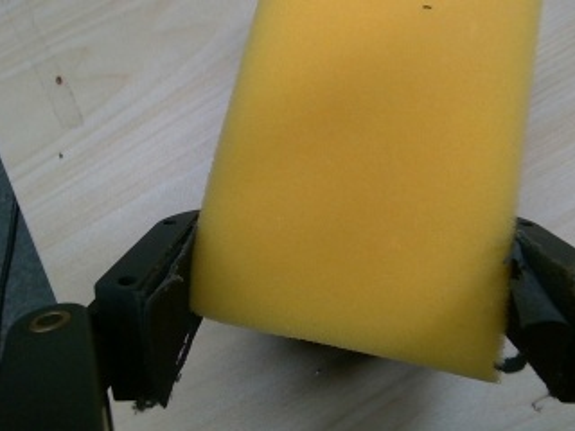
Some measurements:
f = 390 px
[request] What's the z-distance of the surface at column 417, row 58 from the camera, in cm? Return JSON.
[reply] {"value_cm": 8.4}
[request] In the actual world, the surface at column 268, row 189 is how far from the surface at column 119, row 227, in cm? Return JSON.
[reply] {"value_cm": 8.9}
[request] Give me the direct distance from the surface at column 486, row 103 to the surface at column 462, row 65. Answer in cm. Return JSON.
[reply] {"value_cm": 1.0}
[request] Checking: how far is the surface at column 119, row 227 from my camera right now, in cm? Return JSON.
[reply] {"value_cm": 15.1}
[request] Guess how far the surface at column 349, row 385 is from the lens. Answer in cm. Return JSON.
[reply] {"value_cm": 12.8}
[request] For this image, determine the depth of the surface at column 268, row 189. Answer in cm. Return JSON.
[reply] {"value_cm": 8.5}
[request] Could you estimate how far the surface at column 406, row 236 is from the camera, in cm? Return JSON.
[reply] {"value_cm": 7.9}
